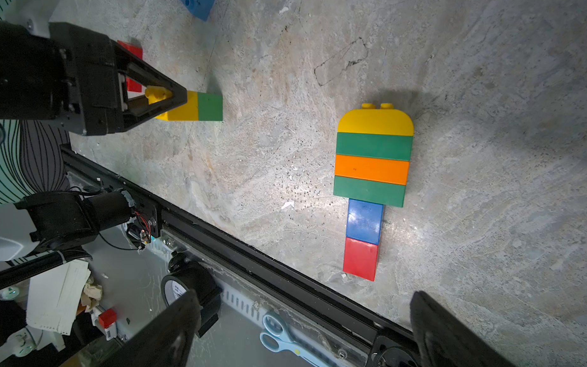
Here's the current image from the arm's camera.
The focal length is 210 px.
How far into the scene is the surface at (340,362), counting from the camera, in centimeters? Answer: approx. 28.2 cm
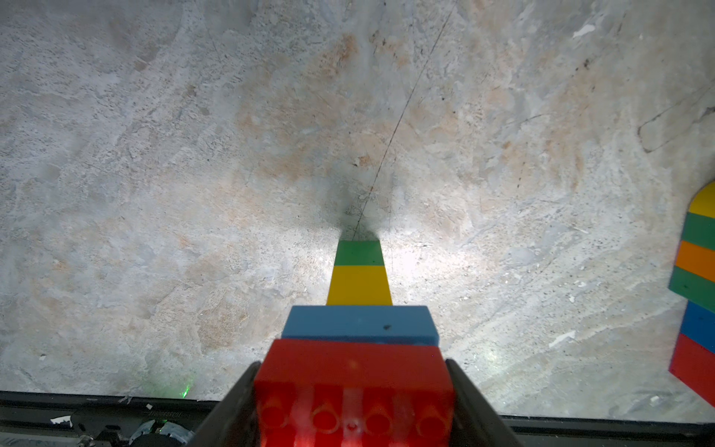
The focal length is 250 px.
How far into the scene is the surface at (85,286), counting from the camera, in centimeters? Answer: approx. 21.5 cm
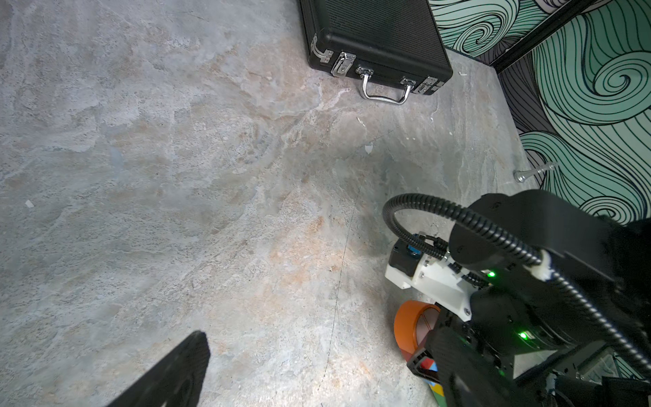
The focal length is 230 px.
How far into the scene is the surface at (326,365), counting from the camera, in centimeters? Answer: approx. 27.1 cm
